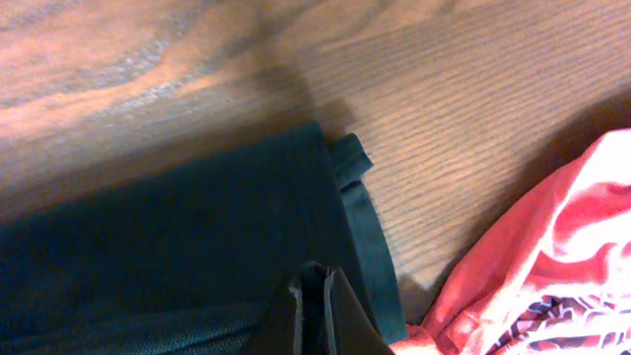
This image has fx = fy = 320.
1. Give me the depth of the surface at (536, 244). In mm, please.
174
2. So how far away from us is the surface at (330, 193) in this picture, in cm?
15.6
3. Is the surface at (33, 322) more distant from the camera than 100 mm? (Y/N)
Y
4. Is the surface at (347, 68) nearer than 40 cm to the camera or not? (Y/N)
Y
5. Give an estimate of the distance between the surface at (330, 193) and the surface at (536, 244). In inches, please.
4.7
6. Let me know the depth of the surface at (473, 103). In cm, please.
18.3
